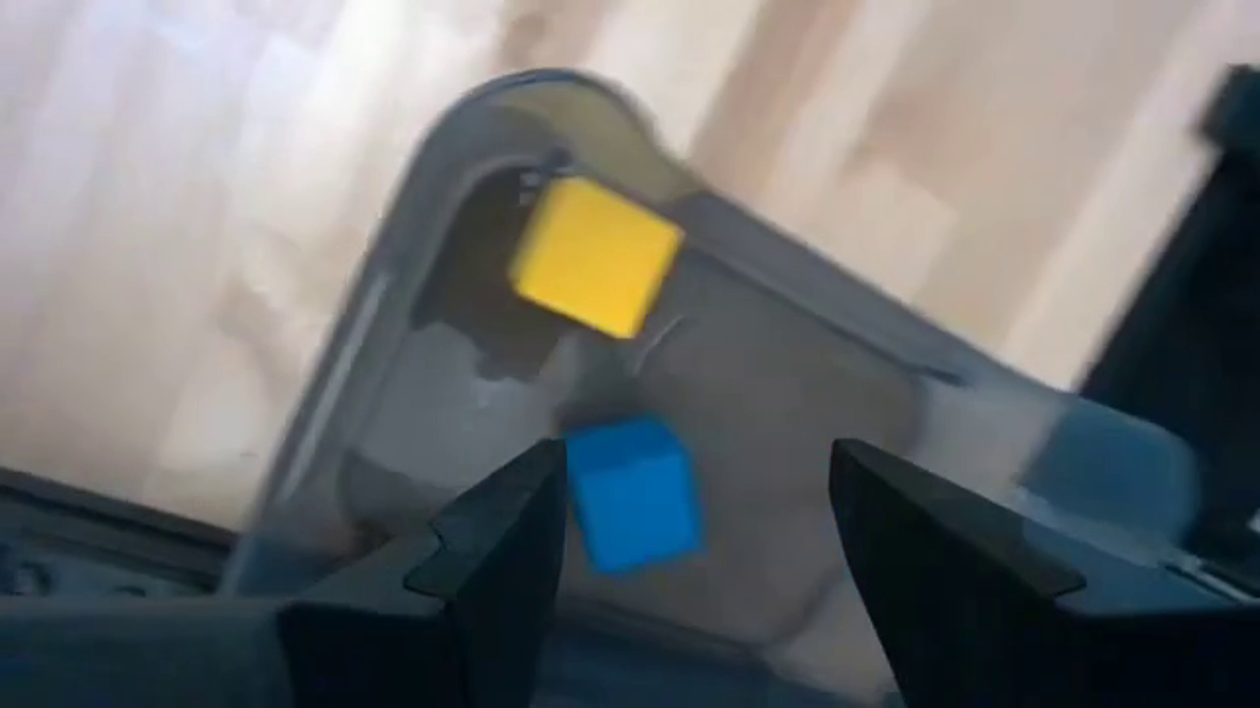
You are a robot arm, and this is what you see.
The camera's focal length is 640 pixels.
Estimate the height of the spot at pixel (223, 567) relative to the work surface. around 0.015 m
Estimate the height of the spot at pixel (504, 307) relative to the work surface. around 0.000 m
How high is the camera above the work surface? around 0.184 m
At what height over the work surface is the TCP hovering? around 0.090 m
